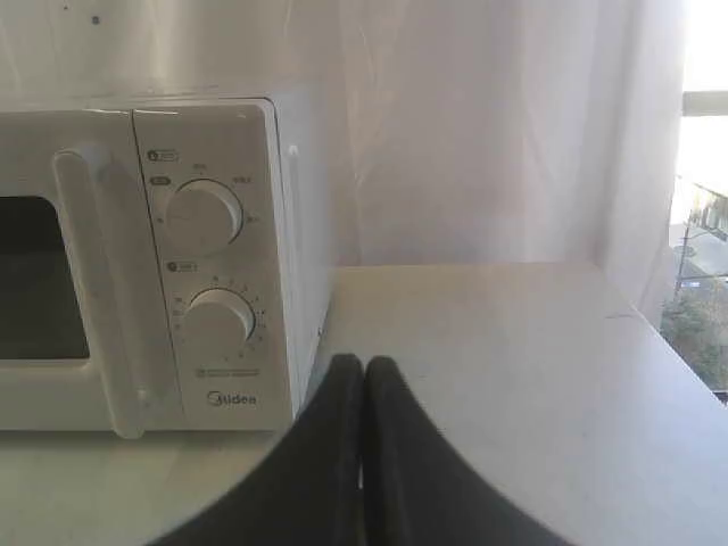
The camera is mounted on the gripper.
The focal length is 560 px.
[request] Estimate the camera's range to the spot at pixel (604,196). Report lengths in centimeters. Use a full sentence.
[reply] The camera sees the spot at pixel (604,196) at a depth of 70.6cm.
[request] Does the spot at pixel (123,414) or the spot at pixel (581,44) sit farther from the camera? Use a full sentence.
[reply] Depth comparison of the spot at pixel (123,414) and the spot at pixel (581,44): the farther is the spot at pixel (581,44).
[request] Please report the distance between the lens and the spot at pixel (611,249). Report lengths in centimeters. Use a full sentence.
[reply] The spot at pixel (611,249) lies at roughly 71.4cm from the camera.
